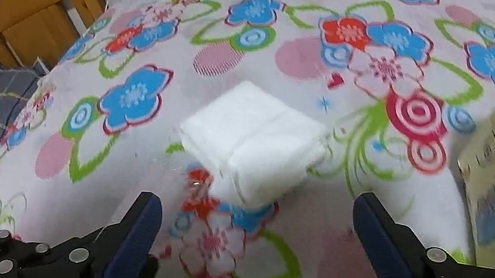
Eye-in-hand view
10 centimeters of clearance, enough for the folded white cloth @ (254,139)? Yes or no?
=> yes
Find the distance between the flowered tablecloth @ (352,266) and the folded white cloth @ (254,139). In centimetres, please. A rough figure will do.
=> around 9 centimeters
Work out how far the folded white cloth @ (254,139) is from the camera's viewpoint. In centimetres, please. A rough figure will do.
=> around 17 centimeters
